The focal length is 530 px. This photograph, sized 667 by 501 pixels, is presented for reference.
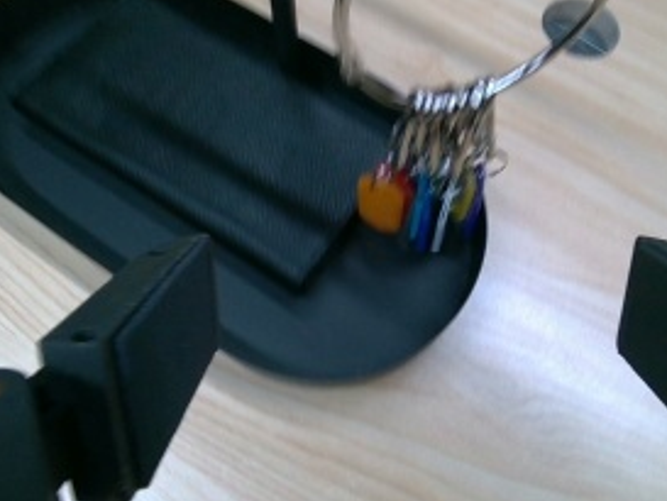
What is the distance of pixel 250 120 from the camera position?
0.984ft

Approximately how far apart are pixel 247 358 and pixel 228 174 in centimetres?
9.9

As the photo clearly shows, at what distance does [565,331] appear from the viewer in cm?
25.6

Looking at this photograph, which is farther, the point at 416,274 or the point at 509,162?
the point at 509,162

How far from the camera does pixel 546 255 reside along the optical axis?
27.0 cm

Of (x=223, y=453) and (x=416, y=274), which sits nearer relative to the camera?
(x=223, y=453)

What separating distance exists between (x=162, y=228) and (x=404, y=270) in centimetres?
12.5

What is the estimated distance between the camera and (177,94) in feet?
1.006

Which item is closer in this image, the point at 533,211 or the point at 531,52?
the point at 533,211

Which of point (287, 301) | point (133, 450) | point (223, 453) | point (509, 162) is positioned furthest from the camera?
point (509, 162)

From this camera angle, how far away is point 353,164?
11.37 inches

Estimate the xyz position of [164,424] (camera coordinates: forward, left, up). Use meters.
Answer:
(0.080, 0.025, -0.026)

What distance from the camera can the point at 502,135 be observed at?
11.67 inches

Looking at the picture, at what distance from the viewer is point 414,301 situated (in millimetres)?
261

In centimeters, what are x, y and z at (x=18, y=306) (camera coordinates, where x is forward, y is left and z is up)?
(26.6, 15.1, -2.7)

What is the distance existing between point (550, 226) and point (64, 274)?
0.818 ft

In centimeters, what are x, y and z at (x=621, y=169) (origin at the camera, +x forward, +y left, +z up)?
(28.7, -16.3, 4.6)

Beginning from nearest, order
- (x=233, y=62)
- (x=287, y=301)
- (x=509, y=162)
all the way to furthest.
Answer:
(x=287, y=301) → (x=509, y=162) → (x=233, y=62)

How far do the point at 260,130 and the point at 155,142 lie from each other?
57mm

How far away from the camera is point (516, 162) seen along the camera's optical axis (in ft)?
0.952

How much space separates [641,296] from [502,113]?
0.765 feet

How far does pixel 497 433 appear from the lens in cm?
24.0

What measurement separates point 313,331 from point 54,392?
19.3 cm
